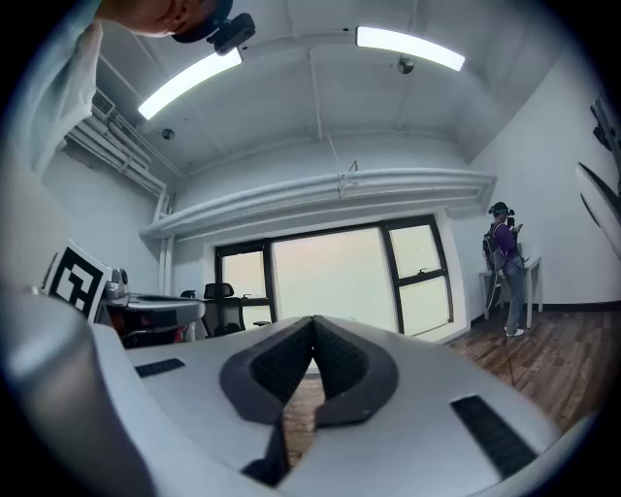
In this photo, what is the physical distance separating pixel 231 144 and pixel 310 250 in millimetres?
2162

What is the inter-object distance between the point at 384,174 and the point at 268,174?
151.5cm

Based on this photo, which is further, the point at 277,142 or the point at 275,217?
the point at 277,142

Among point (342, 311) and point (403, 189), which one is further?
point (342, 311)

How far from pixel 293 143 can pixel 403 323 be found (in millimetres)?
3081

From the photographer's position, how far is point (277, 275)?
205.8cm

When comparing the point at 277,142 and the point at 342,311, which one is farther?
the point at 277,142

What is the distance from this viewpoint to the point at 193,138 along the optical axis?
1.612m

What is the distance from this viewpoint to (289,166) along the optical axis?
192.0 cm

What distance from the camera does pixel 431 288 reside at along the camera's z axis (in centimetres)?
176.6

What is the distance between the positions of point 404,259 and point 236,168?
290.2cm

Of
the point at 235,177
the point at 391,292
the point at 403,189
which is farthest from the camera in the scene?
the point at 235,177

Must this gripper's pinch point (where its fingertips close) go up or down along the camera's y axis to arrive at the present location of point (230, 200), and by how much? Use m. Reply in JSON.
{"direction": "up", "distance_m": 0.515}

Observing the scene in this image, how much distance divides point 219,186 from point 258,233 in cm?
103.5

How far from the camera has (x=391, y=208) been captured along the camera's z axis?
1.763 m

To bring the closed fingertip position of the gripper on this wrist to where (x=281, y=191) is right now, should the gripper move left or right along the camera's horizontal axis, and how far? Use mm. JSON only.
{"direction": "left", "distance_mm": 287}

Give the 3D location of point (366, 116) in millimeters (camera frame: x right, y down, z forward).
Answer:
(842, -1960, 1749)

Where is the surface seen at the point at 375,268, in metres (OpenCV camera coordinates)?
(0.891, 0.342, 1.942)

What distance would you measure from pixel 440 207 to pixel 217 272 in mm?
3544

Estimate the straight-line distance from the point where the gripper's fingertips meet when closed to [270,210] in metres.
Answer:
1.865

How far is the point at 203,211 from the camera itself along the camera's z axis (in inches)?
57.36

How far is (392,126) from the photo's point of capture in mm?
1881

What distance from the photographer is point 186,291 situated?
1.675m

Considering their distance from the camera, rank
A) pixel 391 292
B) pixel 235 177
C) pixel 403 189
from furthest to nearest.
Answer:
pixel 235 177 → pixel 391 292 → pixel 403 189

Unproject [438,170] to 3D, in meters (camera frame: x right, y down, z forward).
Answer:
(1.439, -0.840, 1.245)

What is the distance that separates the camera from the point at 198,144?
1739 millimetres

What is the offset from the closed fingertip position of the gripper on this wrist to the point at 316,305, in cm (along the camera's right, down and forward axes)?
(7.8, 78.7, 180.5)
